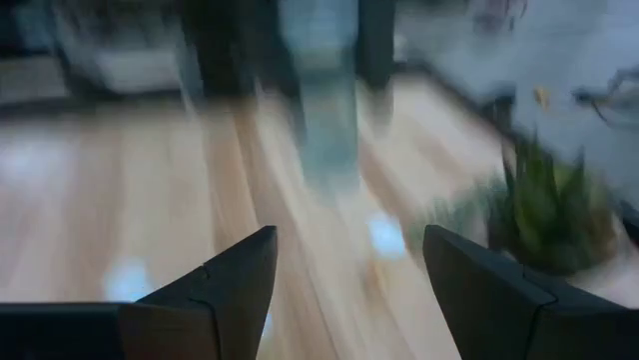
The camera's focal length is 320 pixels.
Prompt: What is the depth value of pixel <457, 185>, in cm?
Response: 38.3 cm

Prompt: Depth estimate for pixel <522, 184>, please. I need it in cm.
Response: 23.2 cm

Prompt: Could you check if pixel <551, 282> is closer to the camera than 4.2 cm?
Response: No

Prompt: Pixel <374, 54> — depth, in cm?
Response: 9.5 cm

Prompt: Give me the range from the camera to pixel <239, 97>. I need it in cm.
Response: 51.1 cm

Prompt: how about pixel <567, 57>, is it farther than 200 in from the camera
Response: No

